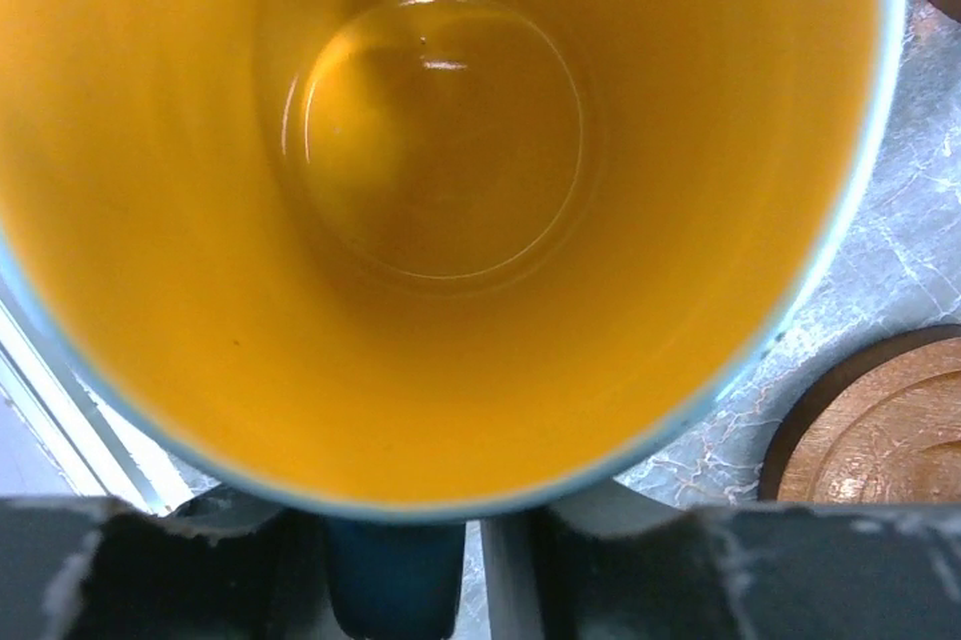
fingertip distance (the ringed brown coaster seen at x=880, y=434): 14 cm.
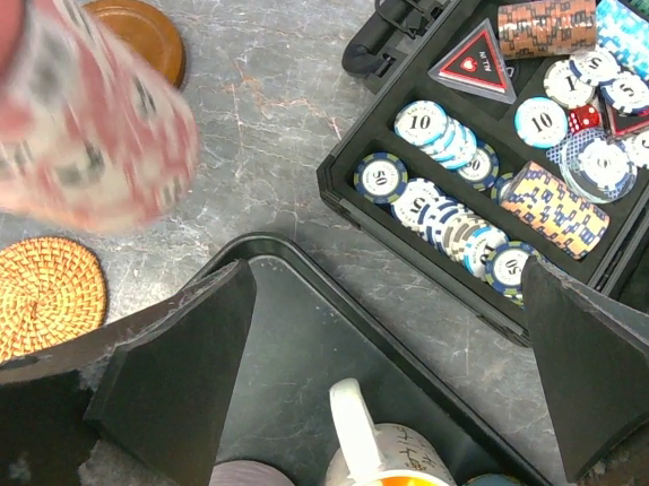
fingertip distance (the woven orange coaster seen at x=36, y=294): 34 cm.
